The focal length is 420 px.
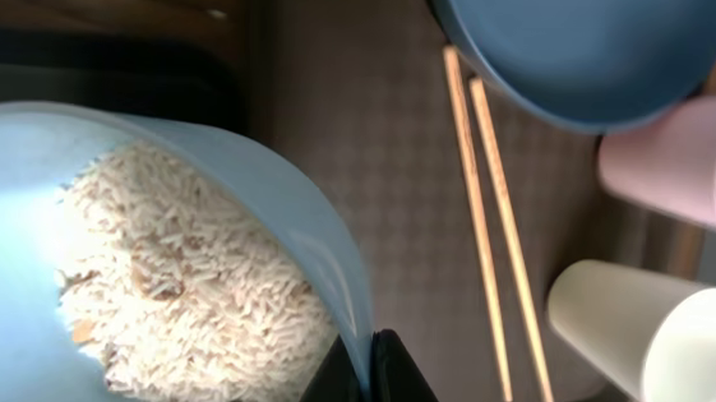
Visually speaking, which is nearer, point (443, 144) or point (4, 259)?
point (4, 259)

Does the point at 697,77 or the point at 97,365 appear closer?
the point at 97,365

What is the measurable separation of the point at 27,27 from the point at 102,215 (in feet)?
0.388

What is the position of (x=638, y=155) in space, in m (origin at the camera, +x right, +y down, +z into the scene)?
(0.168, -0.027, 0.243)

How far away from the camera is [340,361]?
0.076 meters

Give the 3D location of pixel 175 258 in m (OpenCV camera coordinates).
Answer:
(-0.053, 0.017, 0.121)

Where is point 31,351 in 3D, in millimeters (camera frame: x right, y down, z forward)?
(-95, 44, 120)

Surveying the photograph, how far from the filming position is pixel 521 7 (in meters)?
0.244

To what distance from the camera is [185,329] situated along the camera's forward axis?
125mm

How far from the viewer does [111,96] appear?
19.2 centimetres

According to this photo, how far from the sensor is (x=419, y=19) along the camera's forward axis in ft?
0.749

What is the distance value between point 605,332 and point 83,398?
249mm

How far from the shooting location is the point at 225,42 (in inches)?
7.95

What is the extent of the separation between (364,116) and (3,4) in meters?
0.166

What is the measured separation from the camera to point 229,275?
12.0cm

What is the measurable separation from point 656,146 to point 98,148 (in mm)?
269

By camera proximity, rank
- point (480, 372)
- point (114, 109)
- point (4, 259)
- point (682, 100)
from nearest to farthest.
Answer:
point (4, 259)
point (114, 109)
point (682, 100)
point (480, 372)

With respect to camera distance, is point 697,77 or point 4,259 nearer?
point 4,259

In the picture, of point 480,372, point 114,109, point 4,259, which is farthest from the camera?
point 480,372

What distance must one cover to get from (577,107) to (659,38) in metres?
0.078

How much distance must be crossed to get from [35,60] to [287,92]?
0.360 ft

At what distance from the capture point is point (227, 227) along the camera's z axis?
0.118 metres

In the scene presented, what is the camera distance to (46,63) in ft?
0.595
